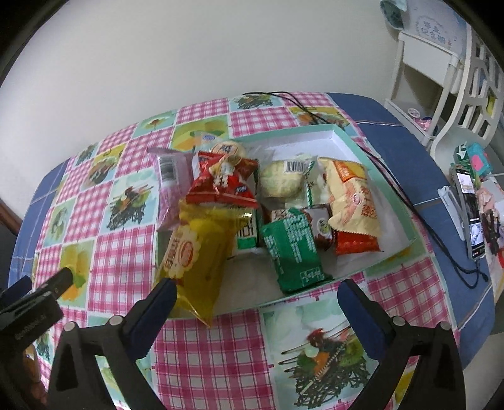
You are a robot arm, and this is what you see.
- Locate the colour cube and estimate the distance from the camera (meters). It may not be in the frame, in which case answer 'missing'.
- missing
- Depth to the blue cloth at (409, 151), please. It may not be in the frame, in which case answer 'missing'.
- 0.30 m
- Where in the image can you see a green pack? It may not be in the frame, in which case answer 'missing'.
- (293, 249)
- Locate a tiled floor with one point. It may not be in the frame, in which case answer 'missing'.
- missing
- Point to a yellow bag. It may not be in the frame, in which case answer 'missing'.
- (195, 255)
